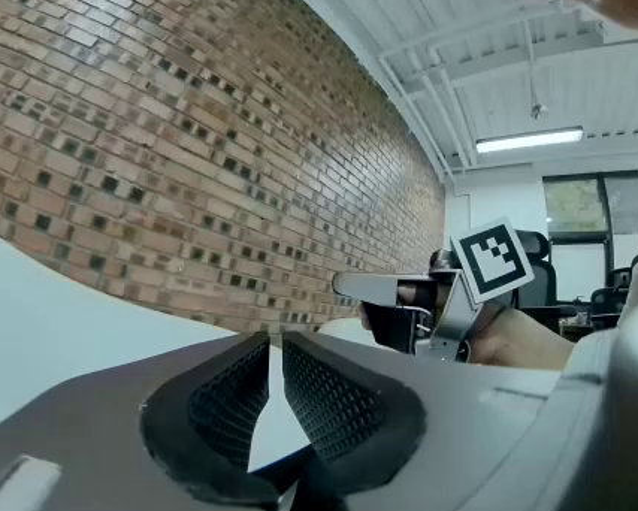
From the lens, the point at 387,218 is about 1.74 m away.
From where the picture was taken, the point at 290,389 is about 0.11 m away.
The camera's distance to the point at 64,296 comes out to 0.38 m.
The actual distance between the point at 387,250 and the point at 97,120 is close to 1.85 m.
Looking through the camera, the point at 342,226 is about 1.32 m away.
Looking through the camera, the point at 387,250 is about 1.77 m away.
